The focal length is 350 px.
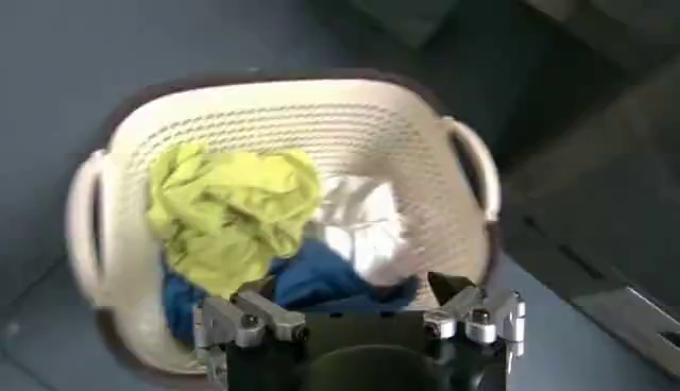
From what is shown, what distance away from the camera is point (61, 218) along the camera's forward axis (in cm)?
48.9

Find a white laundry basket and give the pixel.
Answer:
(299, 112)

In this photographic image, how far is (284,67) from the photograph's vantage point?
0.742 m
